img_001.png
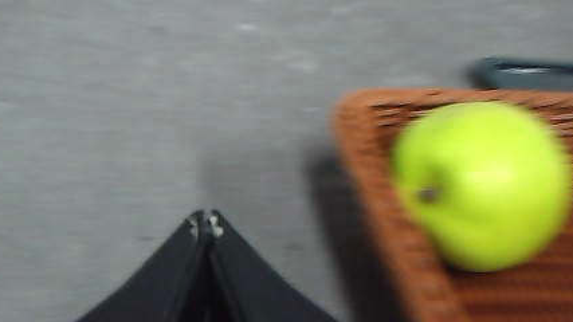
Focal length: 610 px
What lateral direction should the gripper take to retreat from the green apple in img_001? Left
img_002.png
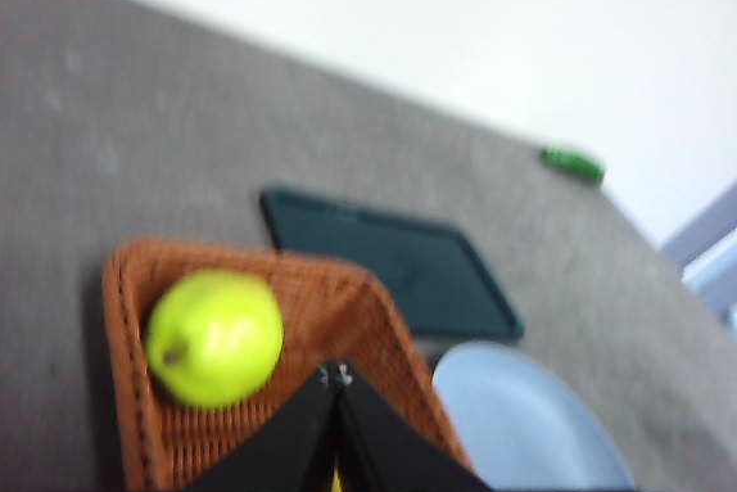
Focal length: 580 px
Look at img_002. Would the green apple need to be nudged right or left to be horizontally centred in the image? Right
